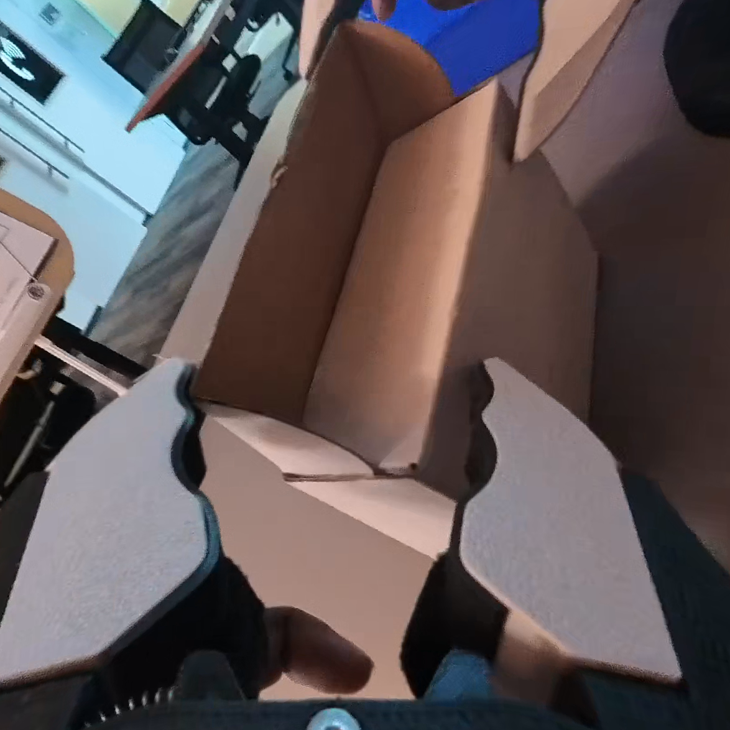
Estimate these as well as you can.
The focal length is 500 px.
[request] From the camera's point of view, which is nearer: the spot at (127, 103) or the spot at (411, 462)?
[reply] The spot at (411, 462).
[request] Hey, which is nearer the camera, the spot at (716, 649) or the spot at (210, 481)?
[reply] The spot at (716, 649).
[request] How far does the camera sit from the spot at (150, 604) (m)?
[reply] About 0.063 metres.
